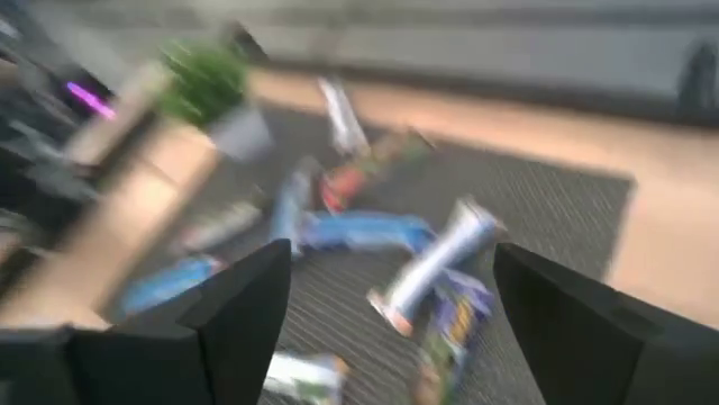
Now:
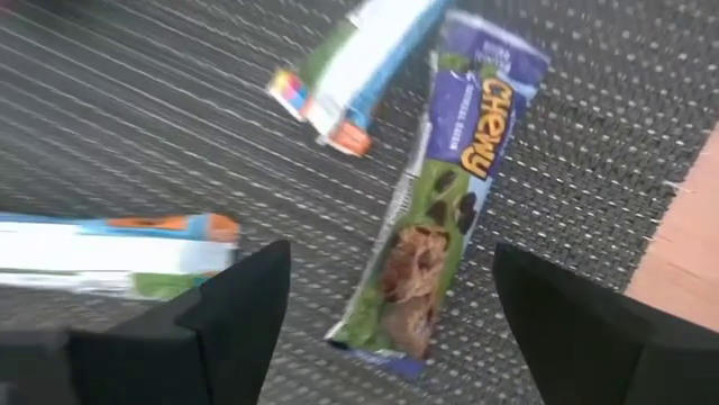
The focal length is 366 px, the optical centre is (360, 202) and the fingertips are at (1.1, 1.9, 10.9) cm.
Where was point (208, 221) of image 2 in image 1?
[332, 361]
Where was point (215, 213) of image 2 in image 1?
[336, 358]
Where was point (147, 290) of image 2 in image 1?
[304, 394]
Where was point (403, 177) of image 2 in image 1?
[425, 345]
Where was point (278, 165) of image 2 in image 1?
[368, 336]
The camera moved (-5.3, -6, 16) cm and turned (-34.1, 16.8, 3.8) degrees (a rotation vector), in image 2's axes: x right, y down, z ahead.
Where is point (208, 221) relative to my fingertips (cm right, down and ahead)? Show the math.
Same point in image 1: (332, 361)
Lens distortion: small
Without the rotation = (332, 361) rotated by (34.1, -16.8, -3.8) degrees = (225, 140)
Parallax in y = 140 - 221 = -81 px
Pixels from centre = 140 - 202 = -62 px
Depth = (focal length * move down - pixels from centre * move ahead) / parallax = (366 * (-6) - (-62) * 16) / (-81) = (-2196 - (-992)) / (-81) = -1204 / (-81) = 14.9 cm
Right of the camera = (x - centre x) * depth / focal length = (208 - 360) * 14.9 / 366 = -6.2 cm
Down from the camera = (y - centre y) * depth / focal length = (221 - 202) * 14.9 / 366 = 0.8 cm
Offset = (right, down, depth) - fingertips = (-6.2, 0.8, 14.9) - (1.1, 1.9, 10.9) = (-7.3, -1.1, 4.0) cm
Between the fingers? no
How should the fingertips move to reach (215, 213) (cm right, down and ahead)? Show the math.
Same point in image 1: (336, 358)
Lens distortion: small
Without the rotation = (336, 358) rotated by (34.1, -16.8, -3.8) degrees = (228, 137)
Parallax in y = 137 - 213 = -76 px
Pixels from centre = 137 - 202 = -65 px
Depth = (focal length * move down - pixels from centre * move ahead) / parallax = (366 * (-6) - (-65) * 16) / (-76) = (-2196 - (-1040)) / (-76) = -1156 / (-76) = 15.2 cm
Right of the camera = (x - centre x) * depth / focal length = (215 - 360) * 15.2 / 366 = -6.0 cm
Down from the camera = (y - centre y) * depth / focal length = (213 - 202) * 15.2 / 366 = 0.5 cm
Offset = (right, down, depth) - fingertips = (-6.0, 0.5, 15.2) - (1.1, 1.9, 10.9) = (-7.1, -1.4, 4.3) cm
Between the fingers? no
